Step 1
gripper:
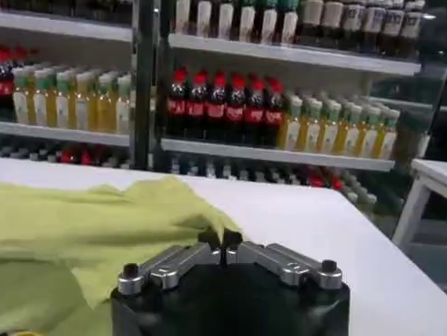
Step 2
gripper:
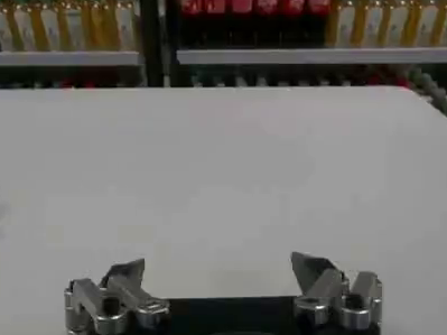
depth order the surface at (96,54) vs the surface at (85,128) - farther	surface at (96,54)
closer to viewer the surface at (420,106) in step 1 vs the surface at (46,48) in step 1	surface at (420,106) in step 1
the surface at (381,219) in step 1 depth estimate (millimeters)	1207
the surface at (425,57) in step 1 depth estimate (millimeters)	1073
